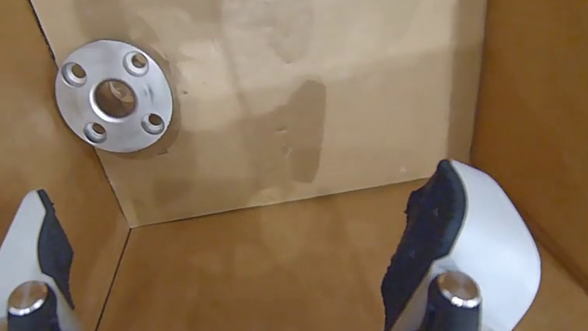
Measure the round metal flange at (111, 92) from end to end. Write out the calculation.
Real size ≈ 5.4 cm
Endpoints: (87, 44), (140, 149)
Size in the image = √((140 − 87)² + (149 − 44)²) = 118 px
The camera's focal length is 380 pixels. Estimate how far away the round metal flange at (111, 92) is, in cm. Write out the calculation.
Depth = focal length × real size / size in the image = 380 × 5.4 / 118 = 17.4 cm
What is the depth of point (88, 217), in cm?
19.6
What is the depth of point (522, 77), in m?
0.165
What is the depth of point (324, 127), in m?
0.210
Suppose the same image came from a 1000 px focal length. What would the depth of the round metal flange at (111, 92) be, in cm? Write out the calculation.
Depth = focal length × real size / size in the image = 1000 × 5.4 / 118 = 45.8 cm
